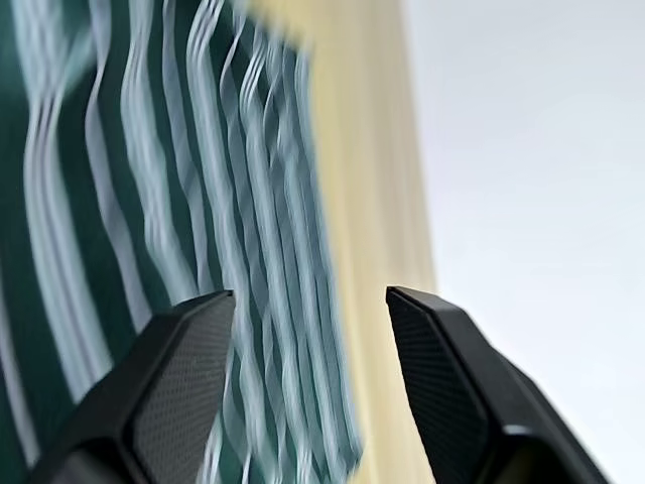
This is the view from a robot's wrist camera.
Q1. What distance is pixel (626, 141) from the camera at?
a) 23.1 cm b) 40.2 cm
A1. b) 40.2 cm

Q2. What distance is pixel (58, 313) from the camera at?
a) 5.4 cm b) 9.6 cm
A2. b) 9.6 cm

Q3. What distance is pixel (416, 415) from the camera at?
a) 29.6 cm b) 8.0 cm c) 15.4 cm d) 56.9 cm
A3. b) 8.0 cm

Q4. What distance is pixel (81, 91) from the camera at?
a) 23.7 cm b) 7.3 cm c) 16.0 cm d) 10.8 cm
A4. d) 10.8 cm

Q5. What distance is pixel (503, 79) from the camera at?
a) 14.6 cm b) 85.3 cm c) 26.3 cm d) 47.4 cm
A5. d) 47.4 cm

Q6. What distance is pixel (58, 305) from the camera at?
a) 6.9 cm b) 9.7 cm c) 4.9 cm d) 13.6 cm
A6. b) 9.7 cm

